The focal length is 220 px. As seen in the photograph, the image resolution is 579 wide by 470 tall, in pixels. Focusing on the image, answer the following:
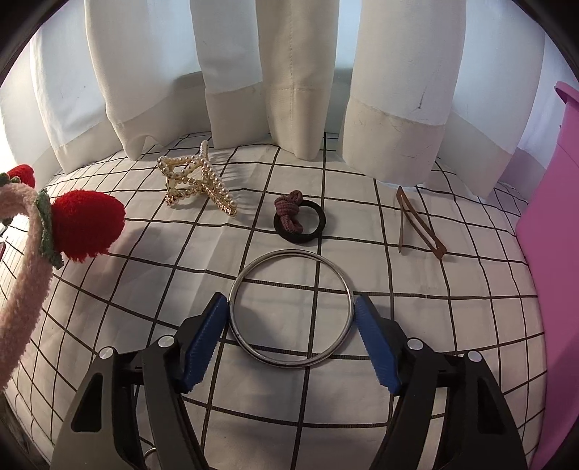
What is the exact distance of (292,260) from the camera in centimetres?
14.0

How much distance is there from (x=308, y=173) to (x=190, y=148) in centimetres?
15.0

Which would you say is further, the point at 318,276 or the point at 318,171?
the point at 318,171

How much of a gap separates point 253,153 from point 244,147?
0.066ft

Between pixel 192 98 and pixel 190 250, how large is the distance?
0.698ft

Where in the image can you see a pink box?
(554, 224)

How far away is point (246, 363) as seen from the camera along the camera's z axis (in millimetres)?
102

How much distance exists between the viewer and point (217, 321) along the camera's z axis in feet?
0.322

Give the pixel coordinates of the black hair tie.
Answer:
(299, 221)

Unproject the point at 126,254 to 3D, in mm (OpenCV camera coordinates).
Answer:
(-129, 6, 140)

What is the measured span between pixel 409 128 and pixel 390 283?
116 mm

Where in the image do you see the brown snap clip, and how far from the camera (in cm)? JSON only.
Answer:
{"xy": [416, 226], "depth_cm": 15.7}

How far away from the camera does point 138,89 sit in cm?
15.8

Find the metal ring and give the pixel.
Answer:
[291, 309]

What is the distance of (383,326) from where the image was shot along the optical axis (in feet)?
0.267

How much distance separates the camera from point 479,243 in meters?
0.148

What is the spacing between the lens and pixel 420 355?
0.202ft

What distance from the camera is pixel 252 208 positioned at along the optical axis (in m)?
0.166

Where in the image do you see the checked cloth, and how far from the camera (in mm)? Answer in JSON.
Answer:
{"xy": [452, 325], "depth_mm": 109}

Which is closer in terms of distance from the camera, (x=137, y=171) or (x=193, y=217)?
(x=193, y=217)

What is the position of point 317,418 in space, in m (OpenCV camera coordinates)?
(0.013, 0.085, 0.085)

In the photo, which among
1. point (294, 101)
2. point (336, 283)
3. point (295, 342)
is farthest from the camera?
point (294, 101)
